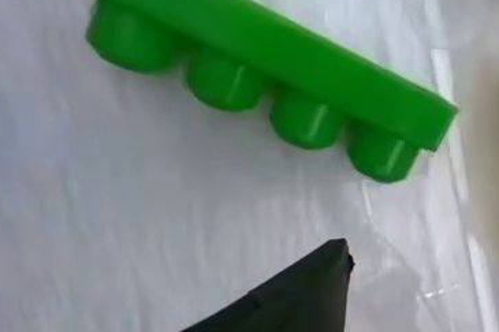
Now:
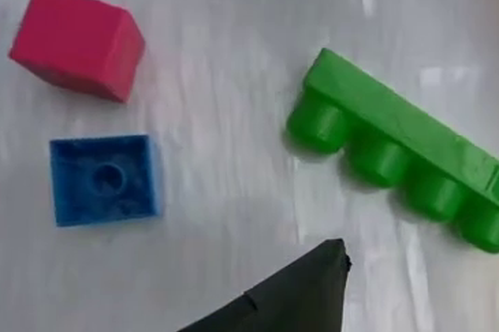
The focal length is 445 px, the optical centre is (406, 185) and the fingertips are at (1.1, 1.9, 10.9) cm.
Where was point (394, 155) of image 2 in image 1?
[239, 76]
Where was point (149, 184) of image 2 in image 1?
out of view
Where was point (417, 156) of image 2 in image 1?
[274, 77]
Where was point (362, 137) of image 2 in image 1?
[195, 50]
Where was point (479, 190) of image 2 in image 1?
[361, 115]
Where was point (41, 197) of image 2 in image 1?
out of view
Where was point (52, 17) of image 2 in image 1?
out of view
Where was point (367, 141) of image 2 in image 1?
[198, 55]
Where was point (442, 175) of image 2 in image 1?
[311, 99]
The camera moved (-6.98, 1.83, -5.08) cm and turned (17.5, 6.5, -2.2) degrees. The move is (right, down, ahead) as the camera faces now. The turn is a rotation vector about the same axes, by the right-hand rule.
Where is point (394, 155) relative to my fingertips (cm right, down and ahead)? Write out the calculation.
In image 1: (239, 76)
Lens distortion: small
With the camera's turn undone = (239, 76) rotated by (-17.5, -6.5, 2.2) degrees = (186, 205)
Disparity in x = 186 - 394 = -208 px
Pixels from centre = 186 - 406 = -220 px
Depth = (focal length * move right - pixels from centre * move ahead) / disparity = (445 * (-6.98) - (-220) * (-5.08)) / (-208) = (-3106.1 - 1117.6) / (-208) = -4223.7 / (-208) = 20.3 cm
Right of the camera = (x - centre x) * depth / focal length = (394 - 406) * 20.3 / 445 = -0.5 cm
Down from the camera = (y - centre y) * depth / focal length = (155 - 185) * 20.3 / 445 = -1.4 cm
From the fingertips = (right, down, depth) - fingertips = (-0.5, -1.4, 20.3) - (1.1, 1.9, 10.9) = (-1.6, -3.3, 9.4) cm
Between the fingers? no
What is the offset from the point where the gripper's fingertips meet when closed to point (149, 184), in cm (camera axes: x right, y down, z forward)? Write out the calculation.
In image 1: out of view, so can't triangulate
Depth: about 17.0 cm
Right of the camera = (x - centre x) * depth / focal length = (149 - 406) * 17.0 / 445 = -9.8 cm
Down from the camera = (y - centre y) * depth / focal length = (184 - 185) * 17.0 / 445 = 0.0 cm
From the fingertips = (right, down, depth) - fingertips = (-9.8, 0.0, 17.0) - (1.1, 1.9, 10.9) = (-10.9, -1.9, 6.1) cm
Between the fingers? no
